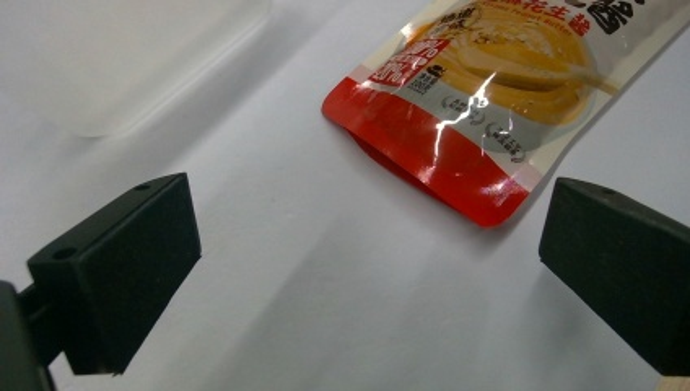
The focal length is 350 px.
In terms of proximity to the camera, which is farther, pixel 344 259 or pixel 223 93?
pixel 223 93

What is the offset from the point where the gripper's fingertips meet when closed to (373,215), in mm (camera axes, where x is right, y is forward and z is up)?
(1, 19, -1)

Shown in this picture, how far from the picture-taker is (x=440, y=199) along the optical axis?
4.67 inches

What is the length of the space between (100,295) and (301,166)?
9.8 centimetres

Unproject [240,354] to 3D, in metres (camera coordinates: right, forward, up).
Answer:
(-0.034, 0.117, -0.053)

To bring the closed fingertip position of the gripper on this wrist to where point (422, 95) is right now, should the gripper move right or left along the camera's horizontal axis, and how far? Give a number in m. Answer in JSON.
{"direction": "right", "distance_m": 0.019}

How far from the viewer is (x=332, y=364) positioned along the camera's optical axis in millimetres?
111

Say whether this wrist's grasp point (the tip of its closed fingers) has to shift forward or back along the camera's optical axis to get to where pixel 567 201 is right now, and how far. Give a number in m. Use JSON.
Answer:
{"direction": "back", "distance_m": 0.032}

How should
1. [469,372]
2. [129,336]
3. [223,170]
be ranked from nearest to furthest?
1. [129,336]
2. [469,372]
3. [223,170]

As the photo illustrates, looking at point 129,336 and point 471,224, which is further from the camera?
point 471,224

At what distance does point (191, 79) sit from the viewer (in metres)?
0.186

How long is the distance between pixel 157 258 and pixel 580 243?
91 mm

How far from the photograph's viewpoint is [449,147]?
0.397 feet

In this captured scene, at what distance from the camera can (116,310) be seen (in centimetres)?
6.1

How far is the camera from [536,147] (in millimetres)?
121

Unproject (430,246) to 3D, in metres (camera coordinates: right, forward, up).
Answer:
(0.030, 0.123, -0.018)

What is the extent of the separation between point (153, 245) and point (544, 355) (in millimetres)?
108

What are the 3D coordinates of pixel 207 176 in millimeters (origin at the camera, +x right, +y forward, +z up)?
(-60, 155, 8)

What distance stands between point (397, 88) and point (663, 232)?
0.319ft

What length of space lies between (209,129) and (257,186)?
0.146 feet

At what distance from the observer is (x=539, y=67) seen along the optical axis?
128 mm

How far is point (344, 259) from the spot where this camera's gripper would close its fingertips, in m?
0.024

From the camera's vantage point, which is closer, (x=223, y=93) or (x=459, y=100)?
(x=459, y=100)

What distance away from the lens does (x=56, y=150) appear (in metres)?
0.180

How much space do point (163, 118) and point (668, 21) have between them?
0.225 meters

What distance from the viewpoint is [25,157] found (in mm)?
182

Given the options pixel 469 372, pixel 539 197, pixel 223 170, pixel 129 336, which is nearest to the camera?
pixel 129 336
